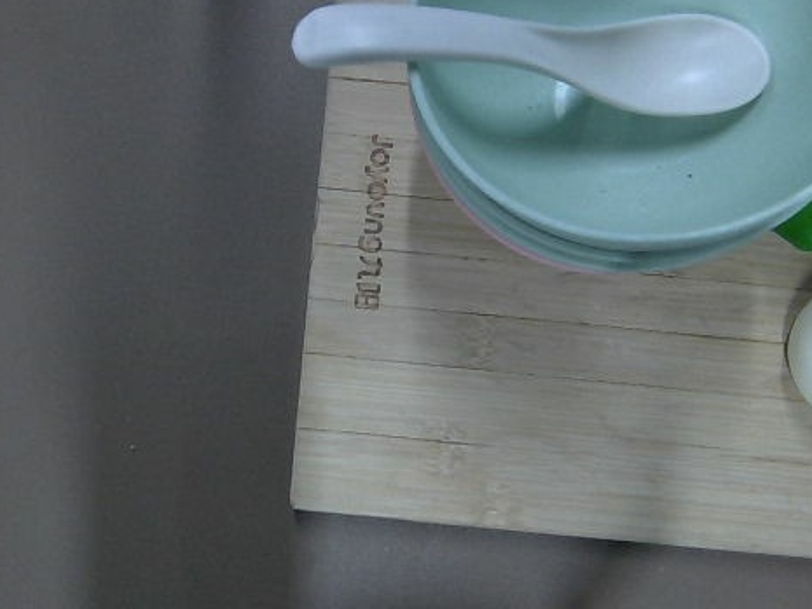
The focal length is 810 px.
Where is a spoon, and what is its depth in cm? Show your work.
Pixel: (671, 65)
Edges: (293, 51), (768, 68)
Apparent span = sqrt((768 - 293)^2 + (68 - 51)^2) = 475 px
Actual span: about 15.0 cm
Distance from the camera = focal length * actual span / apparent span = 810 * 15.0 / 475 = 25.6 cm
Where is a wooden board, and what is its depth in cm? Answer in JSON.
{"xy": [509, 393], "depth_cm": 32.6}
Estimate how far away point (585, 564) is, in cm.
33.5
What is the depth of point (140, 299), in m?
0.339
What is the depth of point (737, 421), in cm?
32.6
